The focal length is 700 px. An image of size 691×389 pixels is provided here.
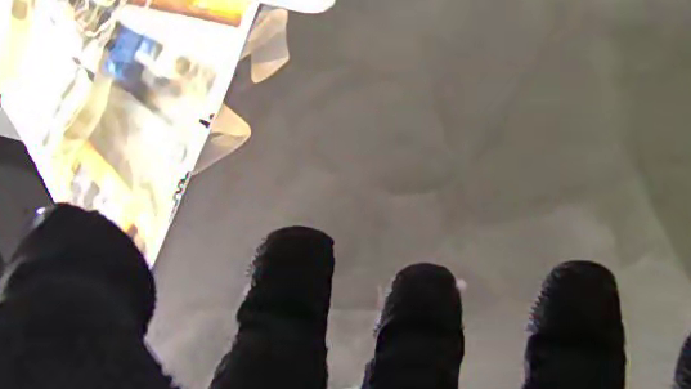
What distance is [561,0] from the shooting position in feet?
2.27

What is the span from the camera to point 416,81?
2.621ft

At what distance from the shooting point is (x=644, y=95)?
2.021ft

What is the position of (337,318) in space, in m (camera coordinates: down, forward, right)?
(0.142, 0.808, -0.008)

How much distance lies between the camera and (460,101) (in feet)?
2.48

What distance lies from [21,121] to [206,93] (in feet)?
4.33

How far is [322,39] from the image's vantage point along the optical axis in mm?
913

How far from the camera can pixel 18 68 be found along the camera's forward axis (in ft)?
8.93

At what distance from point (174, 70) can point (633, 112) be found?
4.192ft

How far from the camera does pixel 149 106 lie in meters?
1.75

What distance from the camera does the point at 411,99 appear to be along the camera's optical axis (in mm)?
800

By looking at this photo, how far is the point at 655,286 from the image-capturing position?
1.879 ft

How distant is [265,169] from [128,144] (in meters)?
0.96

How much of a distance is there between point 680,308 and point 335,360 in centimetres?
38.4

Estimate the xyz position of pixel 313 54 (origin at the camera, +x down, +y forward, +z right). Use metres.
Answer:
(-0.181, 0.918, -0.041)

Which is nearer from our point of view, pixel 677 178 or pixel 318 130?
pixel 677 178

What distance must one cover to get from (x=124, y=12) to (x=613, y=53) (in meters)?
1.69

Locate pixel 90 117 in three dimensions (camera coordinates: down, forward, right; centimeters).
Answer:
(-21.7, 203.9, -72.2)

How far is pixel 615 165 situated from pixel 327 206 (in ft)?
1.17
